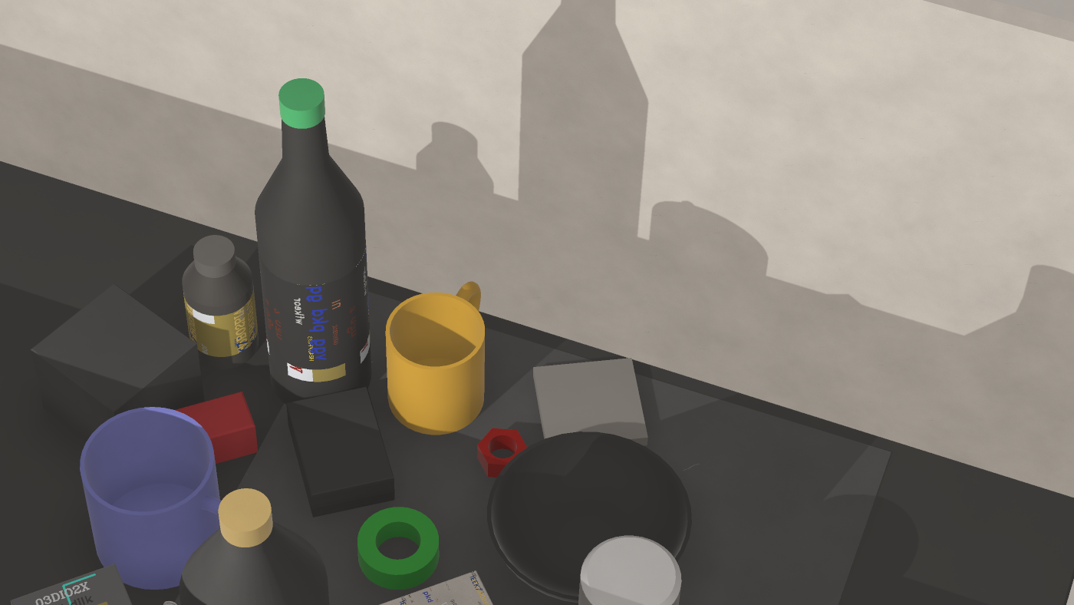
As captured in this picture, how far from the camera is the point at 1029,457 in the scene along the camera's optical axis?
2.212 meters

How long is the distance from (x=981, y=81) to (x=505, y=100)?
1.395ft

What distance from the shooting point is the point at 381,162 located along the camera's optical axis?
88.26 inches

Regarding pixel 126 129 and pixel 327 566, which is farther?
pixel 126 129

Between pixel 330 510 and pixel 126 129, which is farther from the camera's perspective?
pixel 126 129

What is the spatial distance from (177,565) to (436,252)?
25.19 inches

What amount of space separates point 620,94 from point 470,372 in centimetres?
36.3

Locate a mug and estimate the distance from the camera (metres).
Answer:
(436, 343), 1.868 metres

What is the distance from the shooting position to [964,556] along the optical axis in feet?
5.856

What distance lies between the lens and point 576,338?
91.62 inches

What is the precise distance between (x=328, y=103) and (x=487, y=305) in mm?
263

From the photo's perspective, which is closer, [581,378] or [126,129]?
[581,378]

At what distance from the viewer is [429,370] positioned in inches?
70.13

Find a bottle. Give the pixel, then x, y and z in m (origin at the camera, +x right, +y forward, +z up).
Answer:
[312,259], at (-0.154, 1.713, 0.029)

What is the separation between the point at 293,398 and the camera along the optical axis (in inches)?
72.52

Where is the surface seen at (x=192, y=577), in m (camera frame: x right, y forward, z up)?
(-0.202, 1.461, -0.161)

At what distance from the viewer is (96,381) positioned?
1.775 m

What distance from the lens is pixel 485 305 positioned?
7.680ft

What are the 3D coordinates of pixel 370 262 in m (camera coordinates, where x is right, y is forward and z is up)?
(-0.158, 2.359, 0.037)
